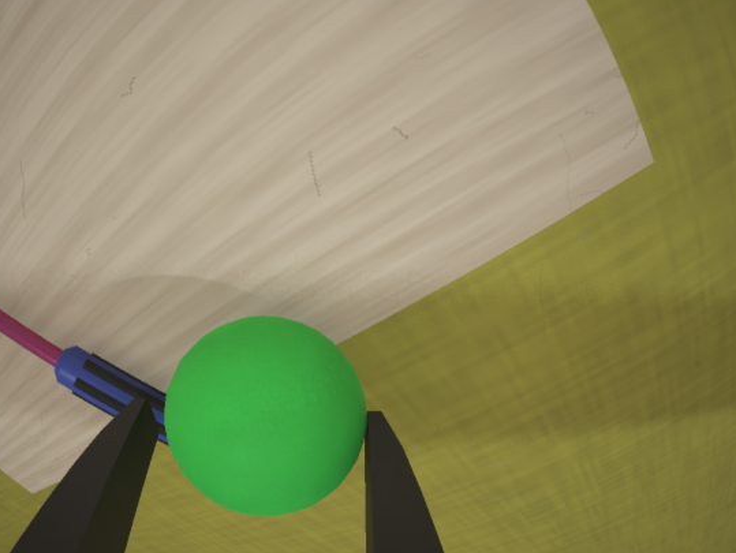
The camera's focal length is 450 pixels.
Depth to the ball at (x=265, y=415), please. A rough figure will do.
Somewhere near 4 in.

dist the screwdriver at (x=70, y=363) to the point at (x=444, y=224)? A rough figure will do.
The distance is about 5 in.

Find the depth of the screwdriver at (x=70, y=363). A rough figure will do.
It's about 5 in away.

